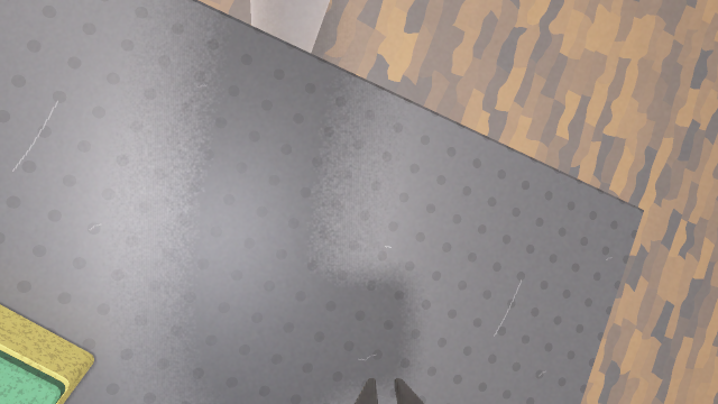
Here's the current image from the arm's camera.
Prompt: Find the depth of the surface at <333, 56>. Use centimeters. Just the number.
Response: 96.9

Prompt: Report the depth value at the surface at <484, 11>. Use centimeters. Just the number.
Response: 105.6

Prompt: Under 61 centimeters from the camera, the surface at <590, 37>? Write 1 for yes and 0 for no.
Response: 0

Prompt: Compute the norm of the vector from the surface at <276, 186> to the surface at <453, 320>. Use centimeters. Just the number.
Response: 11.9

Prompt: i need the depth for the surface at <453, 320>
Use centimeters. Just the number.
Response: 22.4

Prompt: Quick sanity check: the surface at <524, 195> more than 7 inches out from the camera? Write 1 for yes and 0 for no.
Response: 1

